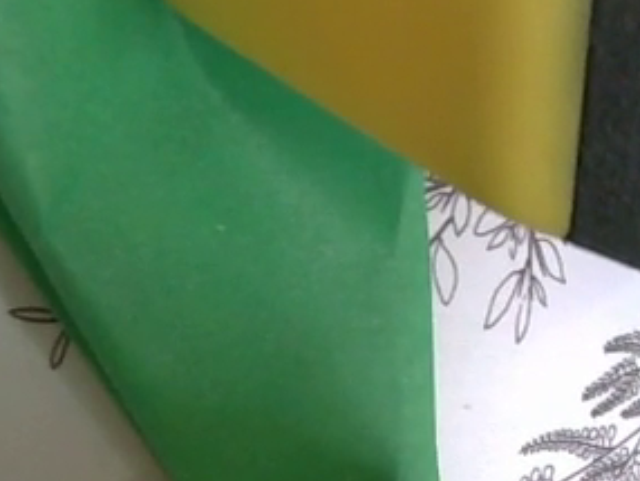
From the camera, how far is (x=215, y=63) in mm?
78

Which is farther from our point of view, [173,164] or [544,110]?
[173,164]

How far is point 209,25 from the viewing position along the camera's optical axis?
0.068m

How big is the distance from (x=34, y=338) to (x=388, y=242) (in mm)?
35

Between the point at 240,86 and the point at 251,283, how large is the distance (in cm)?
1.8

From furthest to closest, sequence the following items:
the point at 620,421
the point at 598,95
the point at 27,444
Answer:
the point at 620,421
the point at 27,444
the point at 598,95

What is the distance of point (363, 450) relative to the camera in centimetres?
9.2

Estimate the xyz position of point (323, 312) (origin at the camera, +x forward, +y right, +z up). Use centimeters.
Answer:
(8.7, 0.1, -0.7)

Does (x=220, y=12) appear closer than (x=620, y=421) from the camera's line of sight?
Yes

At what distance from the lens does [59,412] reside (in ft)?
0.255

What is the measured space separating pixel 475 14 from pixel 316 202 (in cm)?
3.9

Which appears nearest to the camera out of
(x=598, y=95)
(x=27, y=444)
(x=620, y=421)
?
(x=598, y=95)

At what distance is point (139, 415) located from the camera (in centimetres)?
8.0

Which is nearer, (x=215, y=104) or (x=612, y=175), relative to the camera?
(x=612, y=175)

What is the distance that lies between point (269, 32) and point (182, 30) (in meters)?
0.016

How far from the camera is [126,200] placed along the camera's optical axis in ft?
0.249

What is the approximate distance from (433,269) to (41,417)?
43mm

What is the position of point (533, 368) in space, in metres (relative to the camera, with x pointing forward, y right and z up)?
(0.108, 0.027, -0.016)

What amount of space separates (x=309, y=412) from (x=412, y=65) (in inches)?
1.79

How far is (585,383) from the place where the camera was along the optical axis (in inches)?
4.46

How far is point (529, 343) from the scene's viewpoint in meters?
0.107

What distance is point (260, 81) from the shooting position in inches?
3.16

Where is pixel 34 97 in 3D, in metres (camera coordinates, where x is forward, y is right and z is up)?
(0.070, -0.022, 0.011)
